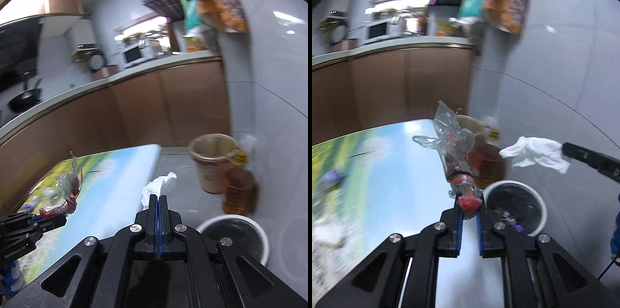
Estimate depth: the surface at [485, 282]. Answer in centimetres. The z-distance from the camera to the surface at [485, 282] is 13.8 centimetres.
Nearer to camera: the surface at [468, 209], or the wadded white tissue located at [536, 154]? Comparing the surface at [468, 209] with the wadded white tissue located at [536, 154], the nearer to the camera is the surface at [468, 209].
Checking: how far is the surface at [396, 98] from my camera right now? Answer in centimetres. Seen from the camera, the surface at [396, 98] lies at a depth of 93.2 centimetres.
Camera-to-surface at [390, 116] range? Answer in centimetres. The camera is separated from the surface at [390, 116] by 101.3 centimetres.
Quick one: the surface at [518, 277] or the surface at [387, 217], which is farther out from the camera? Depth comparison of the surface at [387, 217] and the surface at [518, 277]: the farther is the surface at [387, 217].
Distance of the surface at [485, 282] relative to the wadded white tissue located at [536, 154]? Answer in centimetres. The distance of the wadded white tissue located at [536, 154] from the surface at [485, 282] is about 19.6 centimetres.
